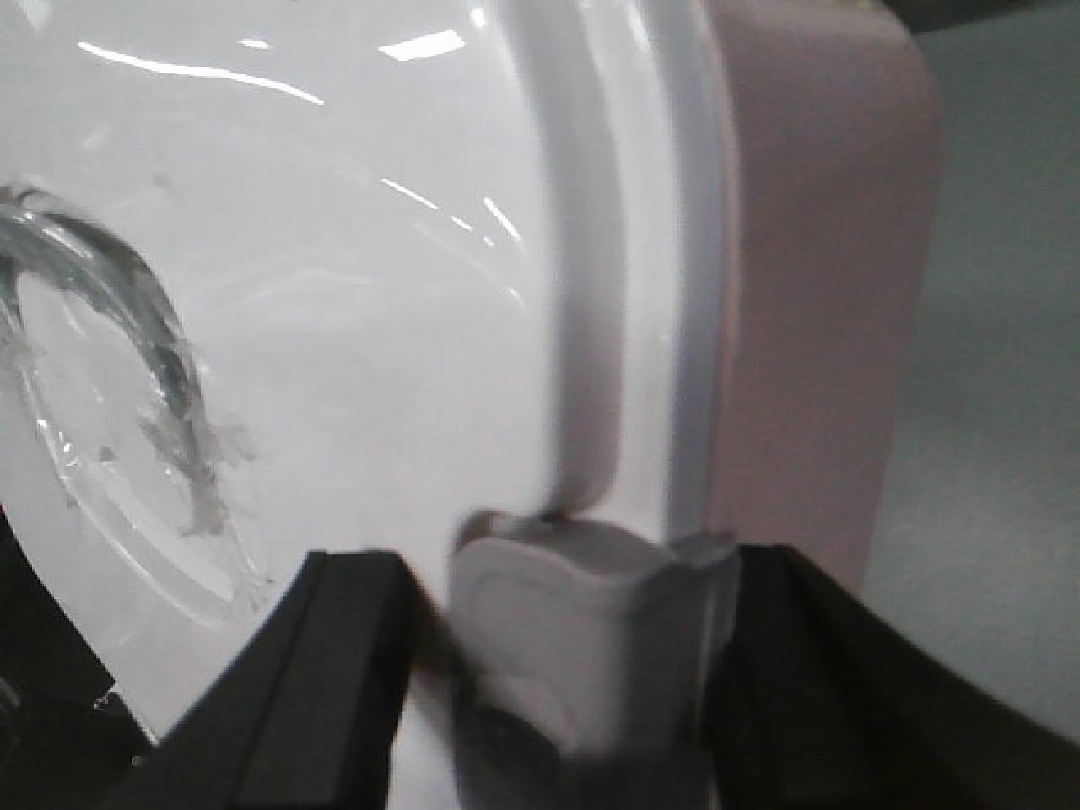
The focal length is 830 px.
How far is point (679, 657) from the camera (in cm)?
8.7
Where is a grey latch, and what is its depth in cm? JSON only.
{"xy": [591, 628], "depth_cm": 8.4}
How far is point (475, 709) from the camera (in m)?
0.10
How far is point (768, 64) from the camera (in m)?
0.09
